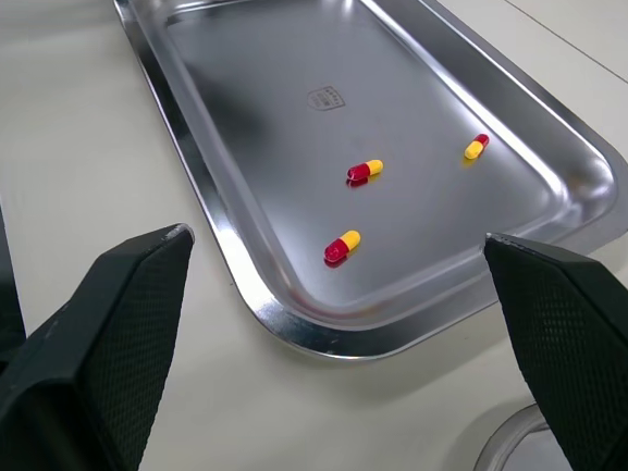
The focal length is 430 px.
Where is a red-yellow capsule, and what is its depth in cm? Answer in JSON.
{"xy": [368, 169], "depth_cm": 22.5}
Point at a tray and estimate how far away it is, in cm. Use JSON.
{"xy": [298, 65], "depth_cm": 28.2}
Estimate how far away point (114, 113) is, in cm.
24.7
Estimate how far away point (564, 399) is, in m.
0.07
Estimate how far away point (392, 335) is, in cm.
15.4
